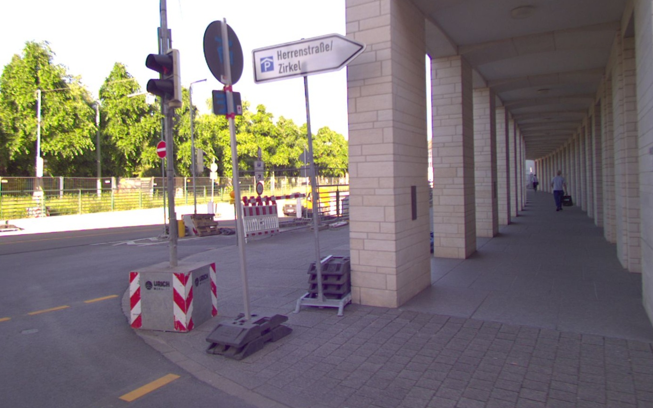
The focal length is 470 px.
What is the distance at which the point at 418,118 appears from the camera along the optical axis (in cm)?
602

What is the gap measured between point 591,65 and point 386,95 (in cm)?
752

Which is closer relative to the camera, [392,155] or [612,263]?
[392,155]

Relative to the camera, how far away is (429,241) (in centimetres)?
637

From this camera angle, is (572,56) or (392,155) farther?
(572,56)

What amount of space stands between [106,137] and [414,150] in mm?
35094

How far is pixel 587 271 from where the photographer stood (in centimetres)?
783

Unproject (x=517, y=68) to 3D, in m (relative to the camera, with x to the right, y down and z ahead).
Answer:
(4.15, -2.90, 10.66)

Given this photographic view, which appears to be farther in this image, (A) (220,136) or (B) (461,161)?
(A) (220,136)

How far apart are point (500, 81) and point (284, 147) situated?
43857 millimetres

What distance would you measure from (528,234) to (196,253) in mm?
8713

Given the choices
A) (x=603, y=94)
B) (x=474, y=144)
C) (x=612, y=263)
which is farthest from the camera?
(x=603, y=94)

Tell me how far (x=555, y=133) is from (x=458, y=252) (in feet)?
65.2

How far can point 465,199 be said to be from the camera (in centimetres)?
875

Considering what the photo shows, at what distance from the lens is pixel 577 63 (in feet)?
34.0

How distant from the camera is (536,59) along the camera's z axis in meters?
9.87

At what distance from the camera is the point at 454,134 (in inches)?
344

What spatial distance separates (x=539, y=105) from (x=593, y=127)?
9.61ft

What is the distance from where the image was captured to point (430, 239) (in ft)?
21.0

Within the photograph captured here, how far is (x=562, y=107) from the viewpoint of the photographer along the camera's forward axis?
1677 centimetres

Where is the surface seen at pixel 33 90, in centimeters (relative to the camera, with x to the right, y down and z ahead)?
(-1760, -661, 2607)

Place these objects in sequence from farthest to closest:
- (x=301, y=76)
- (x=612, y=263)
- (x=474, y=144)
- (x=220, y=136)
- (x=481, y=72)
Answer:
1. (x=220, y=136)
2. (x=481, y=72)
3. (x=474, y=144)
4. (x=612, y=263)
5. (x=301, y=76)

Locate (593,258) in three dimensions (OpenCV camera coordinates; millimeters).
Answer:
(4652, 909, 8934)
